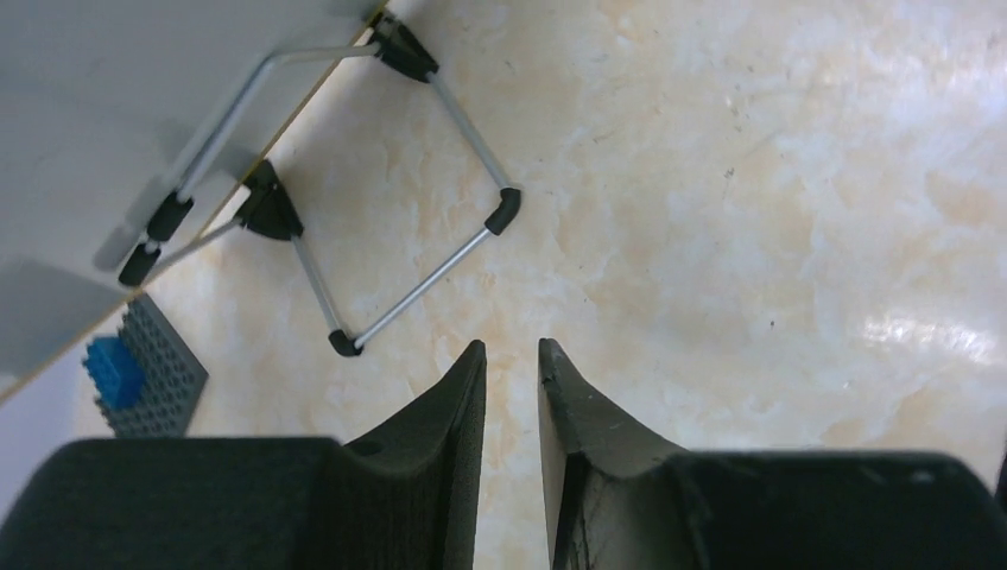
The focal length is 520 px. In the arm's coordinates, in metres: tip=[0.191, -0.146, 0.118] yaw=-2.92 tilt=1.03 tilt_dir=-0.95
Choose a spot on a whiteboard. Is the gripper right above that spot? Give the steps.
Whiteboard: at (78, 118)
Spot straight below the gripper: (634, 336)
Gap right in the picture ≈ -0.123 m
Gap up in the picture ≈ 0.073 m
Picture right, in the arm's axes = (cos(yaw), sin(yaw)) = (cos(-2.92), sin(-2.92)) = (-0.976, -0.220)
Picture up, in the arm's axes = (-sin(yaw), cos(yaw)) = (0.220, -0.976)
Move = gap right × picture right + gap up × picture up = -0.123 × (-0.976, -0.220) + 0.073 × (0.220, -0.976) = (0.136, -0.044) m
Goal = tip + move = (0.191, -0.146) + (0.136, -0.044) = (0.327, -0.190) m
Distance to move = √(0.136² + (-0.044)²) = 0.143 m
Lined up (within 0.02 m)? 0.143 ≥ 0.02, so no
